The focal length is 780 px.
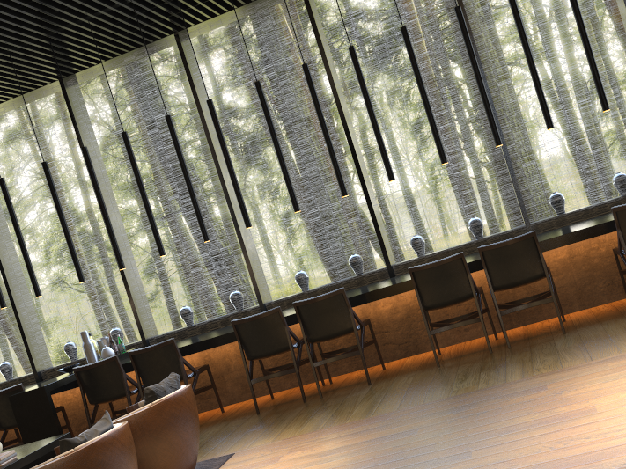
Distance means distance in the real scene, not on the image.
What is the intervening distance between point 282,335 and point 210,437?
103 cm

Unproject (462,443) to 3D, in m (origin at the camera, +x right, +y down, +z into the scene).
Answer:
(0.77, 1.07, 3.94)

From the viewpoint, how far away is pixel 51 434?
6763 millimetres

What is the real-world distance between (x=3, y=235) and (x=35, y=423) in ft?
11.1

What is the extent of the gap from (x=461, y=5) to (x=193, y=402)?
5.11m

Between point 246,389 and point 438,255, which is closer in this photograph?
point 246,389

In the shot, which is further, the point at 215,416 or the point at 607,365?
the point at 215,416

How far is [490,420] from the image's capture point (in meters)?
4.20

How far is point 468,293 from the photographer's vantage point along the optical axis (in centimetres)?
619

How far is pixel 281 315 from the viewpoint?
6529 millimetres

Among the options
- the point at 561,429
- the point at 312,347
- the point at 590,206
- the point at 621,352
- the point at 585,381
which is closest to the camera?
the point at 561,429

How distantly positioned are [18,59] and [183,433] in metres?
5.13

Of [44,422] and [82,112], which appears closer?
[44,422]

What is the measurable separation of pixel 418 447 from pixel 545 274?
2453mm

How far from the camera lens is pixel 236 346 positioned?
7.47 m

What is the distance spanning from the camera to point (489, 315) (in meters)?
6.55

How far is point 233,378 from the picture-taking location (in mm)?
7493

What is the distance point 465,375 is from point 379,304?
1683 millimetres

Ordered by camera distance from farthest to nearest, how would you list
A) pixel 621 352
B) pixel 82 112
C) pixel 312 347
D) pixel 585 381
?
pixel 82 112 > pixel 312 347 > pixel 621 352 > pixel 585 381

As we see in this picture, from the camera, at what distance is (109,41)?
8.43 m

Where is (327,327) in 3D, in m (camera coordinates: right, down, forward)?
(0.13, 0.78, 6.47)

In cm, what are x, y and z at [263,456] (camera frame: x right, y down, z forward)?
(-32, 144, 501)

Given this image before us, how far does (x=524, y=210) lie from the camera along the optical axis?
791 centimetres
